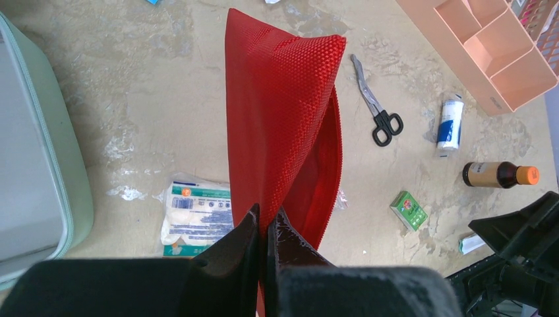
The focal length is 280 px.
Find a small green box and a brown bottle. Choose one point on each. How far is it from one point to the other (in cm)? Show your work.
Small green box: pixel (406, 208), depth ≈ 43.5 cm
Brown bottle: pixel (490, 174), depth ≈ 46.3 cm
Gap across the image ≈ 16.0 cm
Depth gap = 46.3 - 43.5 = 2.8 cm
Straight-line distance = √(gap across the image² + depth gap²) = √(16.0² + 2.8²) = 16.2 cm
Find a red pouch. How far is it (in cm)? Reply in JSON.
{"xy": [284, 131], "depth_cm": 9.9}
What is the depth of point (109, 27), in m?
0.309
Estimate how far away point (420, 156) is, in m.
0.472
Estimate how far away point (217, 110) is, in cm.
35.0
